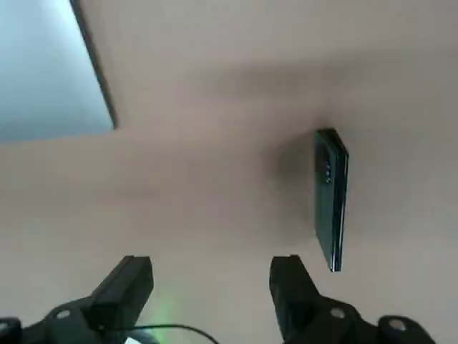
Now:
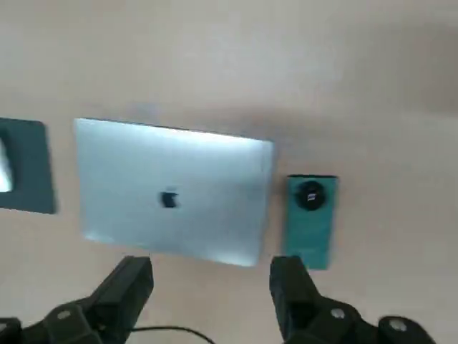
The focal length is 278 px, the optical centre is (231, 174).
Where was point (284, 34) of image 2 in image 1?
out of view
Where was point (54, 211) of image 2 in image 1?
out of view
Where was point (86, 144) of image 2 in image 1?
out of view
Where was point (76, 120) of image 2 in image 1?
out of view
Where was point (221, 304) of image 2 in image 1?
[106, 198]
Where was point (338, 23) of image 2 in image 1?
out of view
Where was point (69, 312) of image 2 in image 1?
on the gripper
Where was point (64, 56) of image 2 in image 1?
out of view
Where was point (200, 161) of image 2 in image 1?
out of view
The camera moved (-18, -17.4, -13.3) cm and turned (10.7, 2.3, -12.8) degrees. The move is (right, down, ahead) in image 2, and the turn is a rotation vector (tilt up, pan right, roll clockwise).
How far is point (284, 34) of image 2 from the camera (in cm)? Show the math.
Match in image 1: out of view, so can't triangulate
Depth: about 35.6 cm
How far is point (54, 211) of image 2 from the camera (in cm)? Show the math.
Match in image 1: out of view, so can't triangulate
Depth: about 48.6 cm
